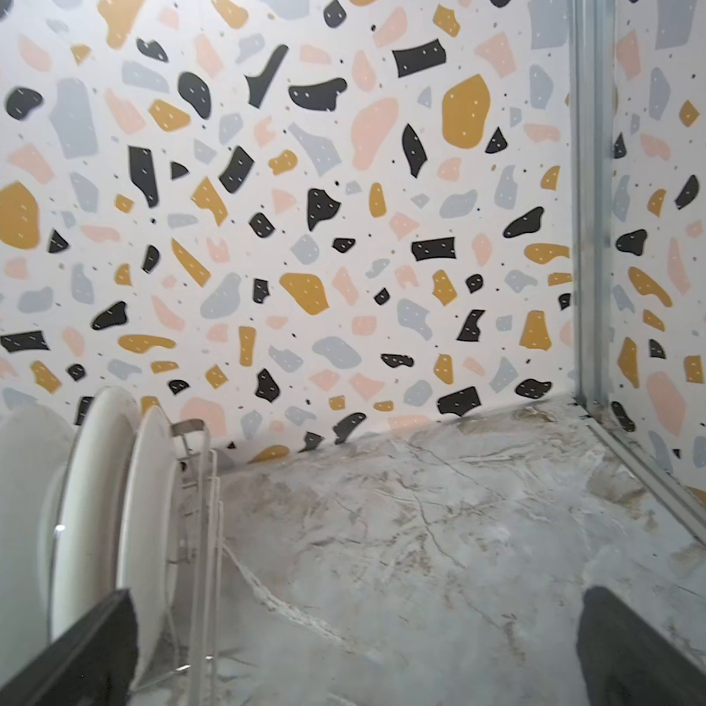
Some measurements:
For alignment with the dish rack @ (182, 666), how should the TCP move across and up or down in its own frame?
Left: 13.3cm, then down: 27.1cm.

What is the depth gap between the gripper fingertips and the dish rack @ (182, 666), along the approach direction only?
14.9cm.

